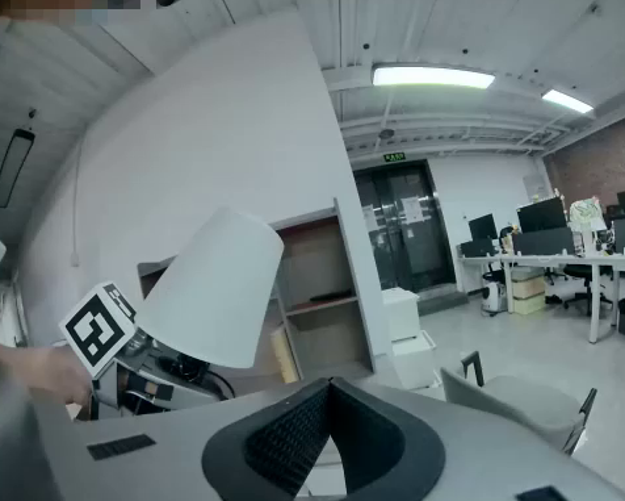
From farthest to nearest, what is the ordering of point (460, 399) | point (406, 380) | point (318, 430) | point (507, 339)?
point (507, 339)
point (406, 380)
point (460, 399)
point (318, 430)

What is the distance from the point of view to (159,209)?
0.888 m

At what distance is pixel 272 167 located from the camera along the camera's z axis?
829mm

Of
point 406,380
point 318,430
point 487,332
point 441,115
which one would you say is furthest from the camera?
point 441,115

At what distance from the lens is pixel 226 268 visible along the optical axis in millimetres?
209

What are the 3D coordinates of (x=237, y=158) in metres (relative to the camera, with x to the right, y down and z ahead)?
(-0.339, -0.413, 0.853)

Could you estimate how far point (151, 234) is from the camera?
88.5cm

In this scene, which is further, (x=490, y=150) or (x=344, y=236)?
(x=490, y=150)

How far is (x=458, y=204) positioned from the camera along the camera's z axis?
3.141 m

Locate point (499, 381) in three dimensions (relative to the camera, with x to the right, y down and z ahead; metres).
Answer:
(0.843, 0.578, 0.552)

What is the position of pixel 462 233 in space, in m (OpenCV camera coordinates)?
(2.725, -0.384, 3.073)

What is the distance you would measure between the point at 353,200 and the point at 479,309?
286.8 centimetres

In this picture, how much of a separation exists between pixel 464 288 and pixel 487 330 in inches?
58.23

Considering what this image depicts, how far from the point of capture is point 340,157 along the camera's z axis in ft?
2.616

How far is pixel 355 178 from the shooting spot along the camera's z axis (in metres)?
3.621

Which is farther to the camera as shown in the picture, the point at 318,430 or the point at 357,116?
the point at 357,116

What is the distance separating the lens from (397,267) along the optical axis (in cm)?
334.1

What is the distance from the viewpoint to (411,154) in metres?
3.097

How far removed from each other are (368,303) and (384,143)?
333.5 centimetres

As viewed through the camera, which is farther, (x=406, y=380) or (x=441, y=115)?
(x=441, y=115)

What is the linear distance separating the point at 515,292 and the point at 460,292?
3.801ft

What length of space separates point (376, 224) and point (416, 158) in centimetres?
152.2

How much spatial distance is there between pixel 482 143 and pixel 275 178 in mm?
4216
